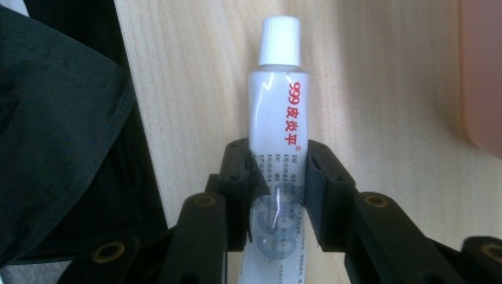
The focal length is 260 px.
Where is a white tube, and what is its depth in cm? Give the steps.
Pixel: (278, 107)
Opposite edges: (250, 149), (307, 151)
Span in pixels = √((307 − 250)² + (151 − 149)²) = 57 px
Physical span ≈ 1.8 cm
Depth = focal length × physical span / span in pixels = 260 × 1.8 / 57 = 8.2 cm
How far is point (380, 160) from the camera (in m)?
0.120
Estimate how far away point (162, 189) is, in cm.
12.0
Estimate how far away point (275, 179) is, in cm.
7.9
